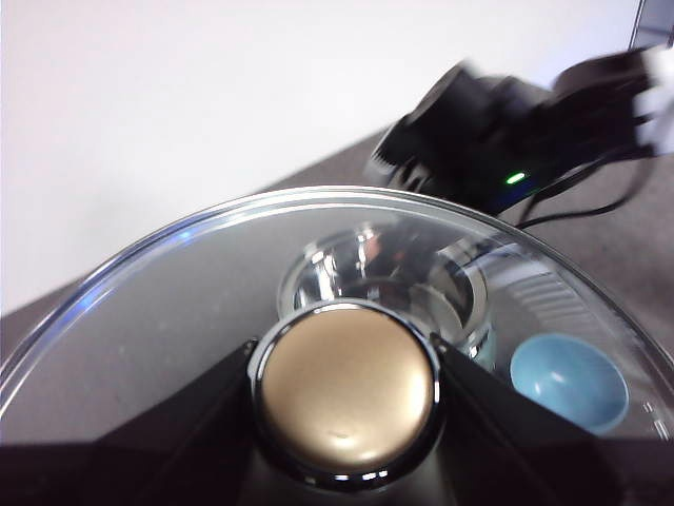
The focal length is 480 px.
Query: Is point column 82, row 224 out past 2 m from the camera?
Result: No
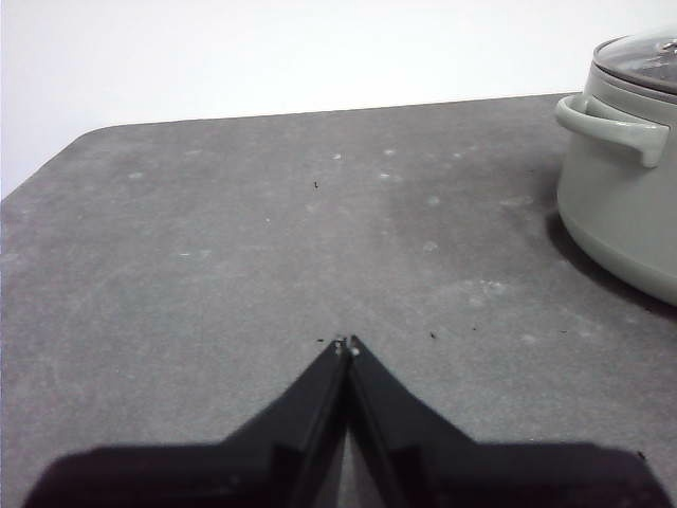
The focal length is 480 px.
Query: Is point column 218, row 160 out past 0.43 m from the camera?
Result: Yes
